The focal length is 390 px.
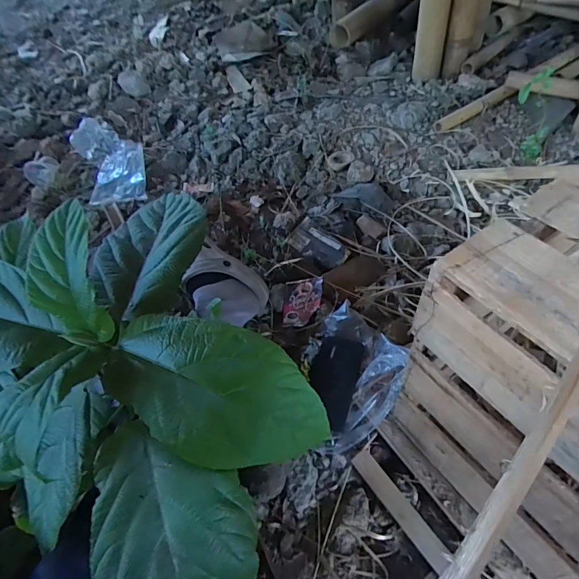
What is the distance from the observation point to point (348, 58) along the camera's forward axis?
1.26 m

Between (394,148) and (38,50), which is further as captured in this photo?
(38,50)

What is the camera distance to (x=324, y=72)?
1232 millimetres

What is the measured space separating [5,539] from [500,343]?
59.8cm

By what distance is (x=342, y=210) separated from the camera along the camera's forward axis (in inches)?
37.08

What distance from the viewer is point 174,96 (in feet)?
4.04

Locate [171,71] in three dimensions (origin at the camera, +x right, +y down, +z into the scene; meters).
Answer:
(-0.391, -0.724, 1.297)

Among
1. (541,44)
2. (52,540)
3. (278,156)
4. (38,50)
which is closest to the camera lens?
(52,540)

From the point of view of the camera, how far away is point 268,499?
583 mm

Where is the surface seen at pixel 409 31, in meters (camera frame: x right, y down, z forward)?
(0.415, -0.895, 1.355)

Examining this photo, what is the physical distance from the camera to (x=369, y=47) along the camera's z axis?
4.220ft

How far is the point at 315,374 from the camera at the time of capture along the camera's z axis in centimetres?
70.3

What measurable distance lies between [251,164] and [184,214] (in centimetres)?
60.4

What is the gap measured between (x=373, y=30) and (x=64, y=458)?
59.12 inches

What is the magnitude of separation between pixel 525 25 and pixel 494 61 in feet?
0.60

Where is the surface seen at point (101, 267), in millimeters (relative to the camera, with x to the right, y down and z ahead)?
(-202, -24, 422)

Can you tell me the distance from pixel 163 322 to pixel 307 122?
3.070 ft

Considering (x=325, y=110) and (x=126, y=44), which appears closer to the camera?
(x=325, y=110)

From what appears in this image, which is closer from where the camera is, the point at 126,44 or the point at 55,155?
the point at 55,155

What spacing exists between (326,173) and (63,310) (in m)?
0.81

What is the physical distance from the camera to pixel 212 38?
1.41m

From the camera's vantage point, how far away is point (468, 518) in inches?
21.70

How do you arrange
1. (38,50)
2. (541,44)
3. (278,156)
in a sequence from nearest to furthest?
1. (278,156)
2. (541,44)
3. (38,50)
